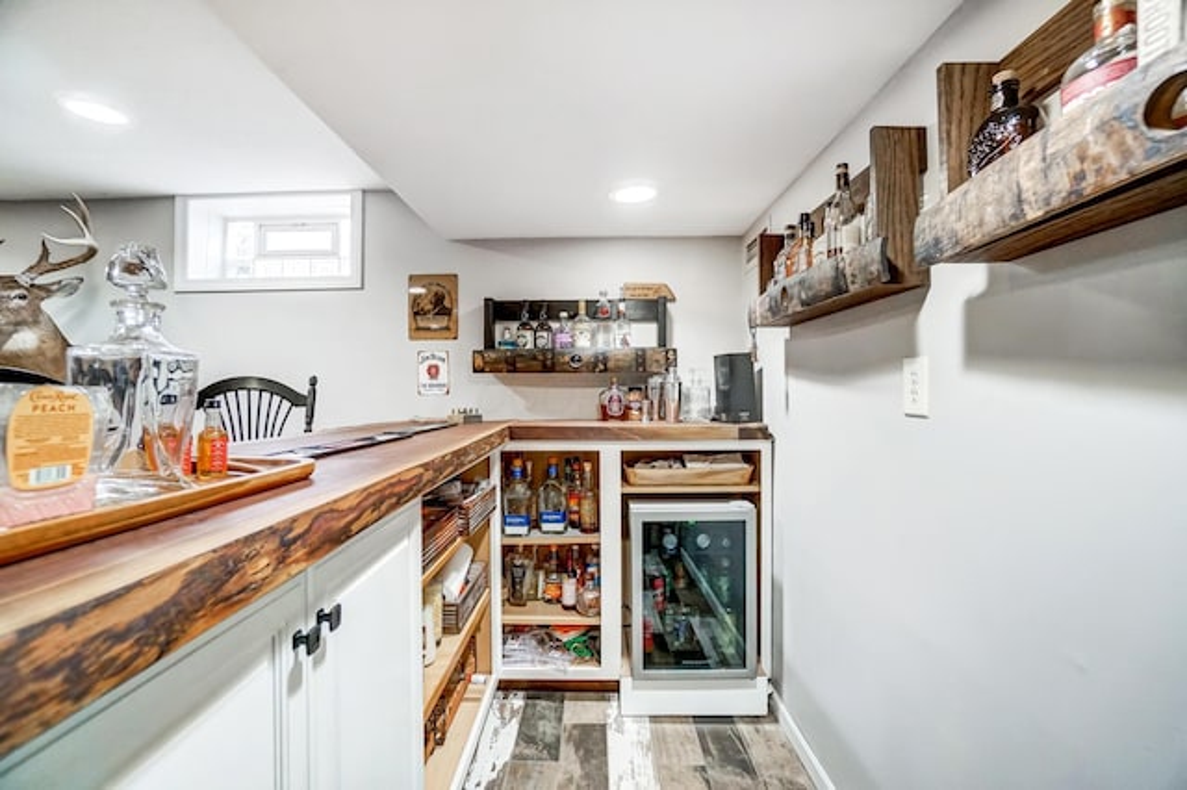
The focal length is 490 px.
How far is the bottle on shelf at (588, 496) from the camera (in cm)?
213.1
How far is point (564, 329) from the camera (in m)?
2.457
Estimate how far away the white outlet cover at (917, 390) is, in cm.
111.0
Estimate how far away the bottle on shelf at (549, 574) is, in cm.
224.2
